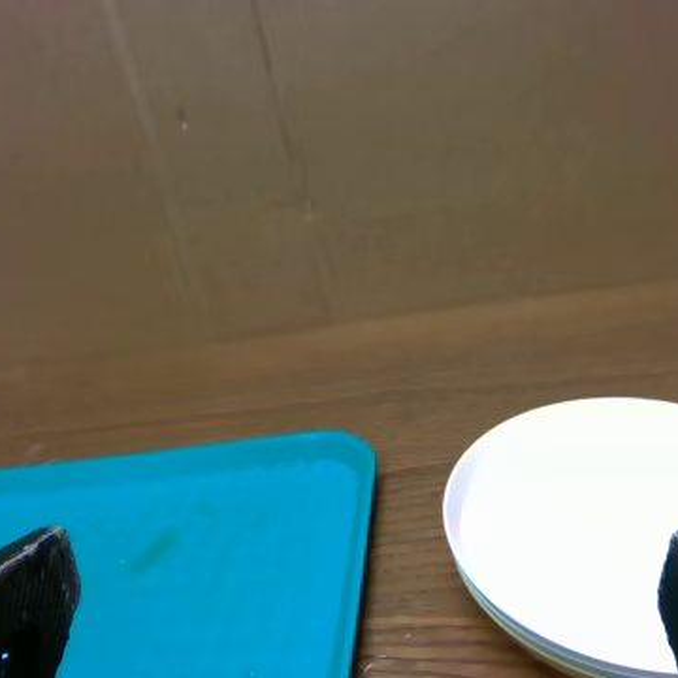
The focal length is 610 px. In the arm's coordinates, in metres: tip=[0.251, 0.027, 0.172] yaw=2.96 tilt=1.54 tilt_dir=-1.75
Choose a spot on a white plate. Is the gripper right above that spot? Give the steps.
White plate: at (654, 509)
Spot straight below the gripper: below the image
Gap right in the image ≈ 0.119 m
Gap up in the image ≈ 0.182 m
Image right, in the arm's axes = (cos(yaw), sin(yaw)) = (cos(2.96), sin(2.96)) = (-0.984, 0.181)
Image up, in the arm's axes = (-sin(yaw), cos(yaw)) = (-0.181, -0.984)
Move = gap right * image right + gap up * image up = 0.119 * (-0.984, 0.181) + 0.182 * (-0.181, -0.984) = (-0.150, -0.158) m
Goal = tip + move = (0.251, 0.027) + (-0.150, -0.158) = (0.101, -0.131) m
Distance to move = sqrt((-0.150)^2 + (-0.158)^2) = 0.218 m
Lined up (within 0.02 m)? 0.218 >= 0.02, so no
